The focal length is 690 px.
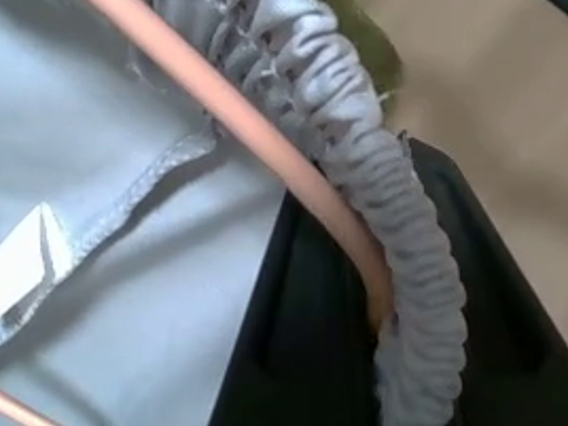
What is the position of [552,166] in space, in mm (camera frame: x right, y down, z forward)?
(272, -47, 682)

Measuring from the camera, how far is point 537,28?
2.012 ft

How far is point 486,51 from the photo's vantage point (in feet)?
2.115

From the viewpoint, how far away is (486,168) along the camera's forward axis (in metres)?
0.720

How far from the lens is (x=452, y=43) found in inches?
25.77

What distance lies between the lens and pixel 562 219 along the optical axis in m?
0.712

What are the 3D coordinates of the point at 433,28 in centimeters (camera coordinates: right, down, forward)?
(14.5, -17.9, 65.5)

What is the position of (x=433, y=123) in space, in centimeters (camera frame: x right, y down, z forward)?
(15.7, -9.4, 71.3)

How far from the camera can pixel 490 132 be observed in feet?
2.265

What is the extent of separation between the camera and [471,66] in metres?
0.660

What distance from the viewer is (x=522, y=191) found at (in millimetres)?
713

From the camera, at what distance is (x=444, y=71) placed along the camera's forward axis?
2.218ft

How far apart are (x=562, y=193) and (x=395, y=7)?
10.10 inches
